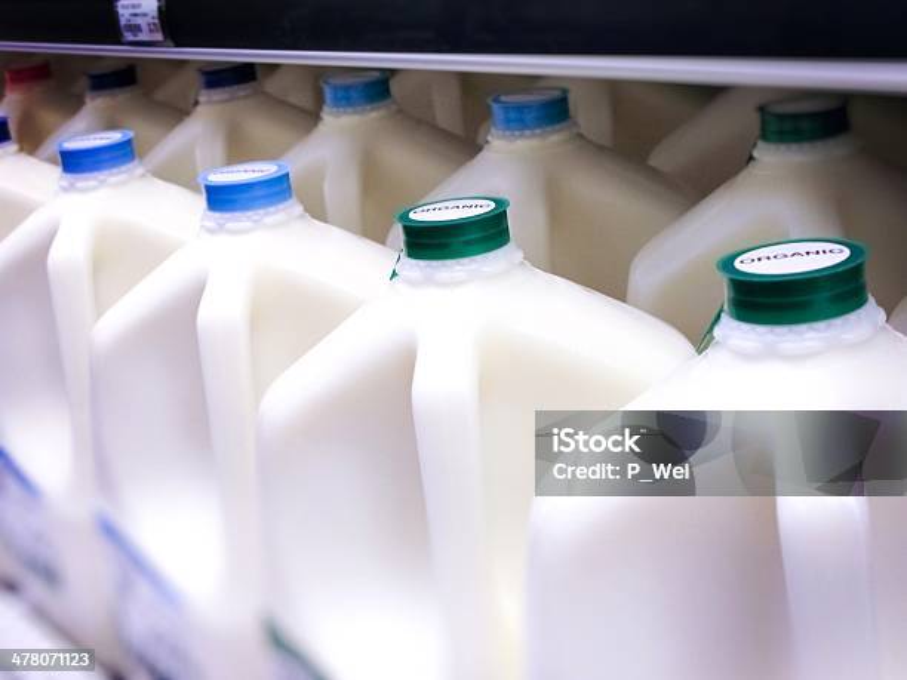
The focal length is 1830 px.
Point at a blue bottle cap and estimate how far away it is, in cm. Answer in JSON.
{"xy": [246, 185], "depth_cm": 73.9}
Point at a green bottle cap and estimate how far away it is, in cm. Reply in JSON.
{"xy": [795, 282], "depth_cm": 52.7}
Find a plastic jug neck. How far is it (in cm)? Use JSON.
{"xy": [799, 334], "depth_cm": 53.0}
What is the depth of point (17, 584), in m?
0.959
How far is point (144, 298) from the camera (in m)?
0.754
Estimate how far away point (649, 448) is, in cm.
55.0
